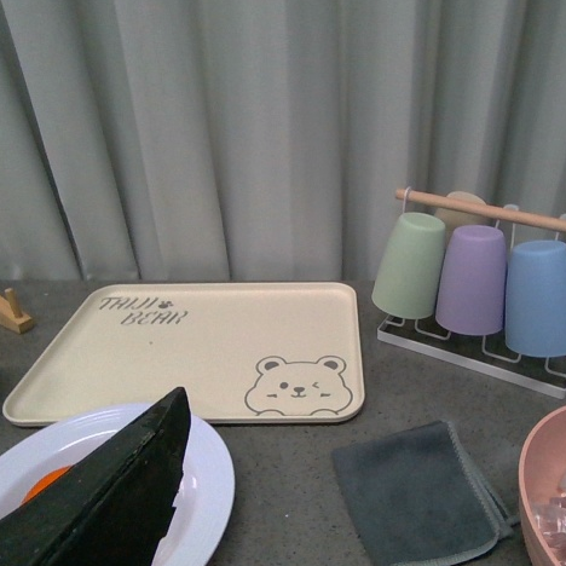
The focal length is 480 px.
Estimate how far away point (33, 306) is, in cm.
69.1
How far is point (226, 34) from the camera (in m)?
0.58
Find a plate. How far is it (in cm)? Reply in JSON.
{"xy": [63, 443], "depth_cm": 43.3}
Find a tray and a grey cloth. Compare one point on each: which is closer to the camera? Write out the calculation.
Tray: pixel (259, 352), depth ≈ 60.0 cm
Grey cloth: pixel (426, 512), depth ≈ 39.9 cm
Comparison: 39.9 < 60.0
Closer to the camera: grey cloth
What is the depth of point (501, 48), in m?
0.60
